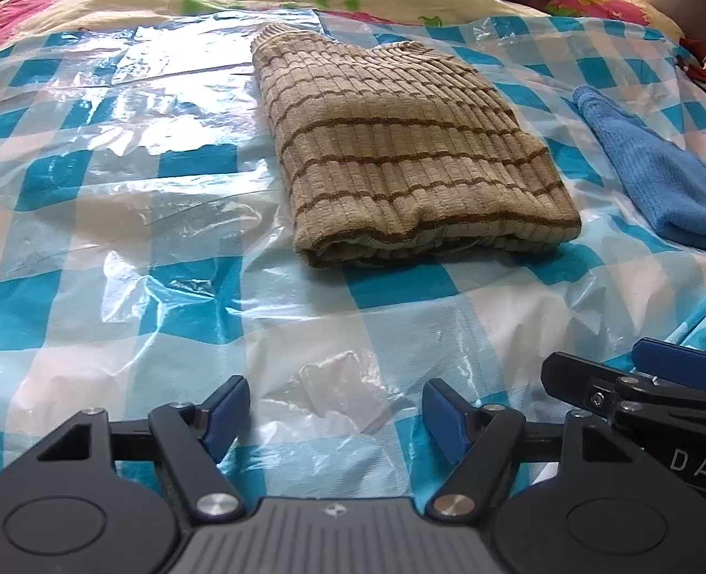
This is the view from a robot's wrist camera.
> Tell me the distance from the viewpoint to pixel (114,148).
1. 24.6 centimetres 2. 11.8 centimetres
1
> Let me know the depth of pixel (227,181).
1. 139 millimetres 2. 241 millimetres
2
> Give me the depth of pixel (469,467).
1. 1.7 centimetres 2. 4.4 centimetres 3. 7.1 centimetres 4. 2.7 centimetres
3
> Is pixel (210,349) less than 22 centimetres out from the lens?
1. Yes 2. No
1
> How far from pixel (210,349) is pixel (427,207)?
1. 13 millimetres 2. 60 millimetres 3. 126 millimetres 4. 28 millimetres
3
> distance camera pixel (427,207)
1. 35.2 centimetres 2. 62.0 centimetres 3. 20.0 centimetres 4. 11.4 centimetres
3
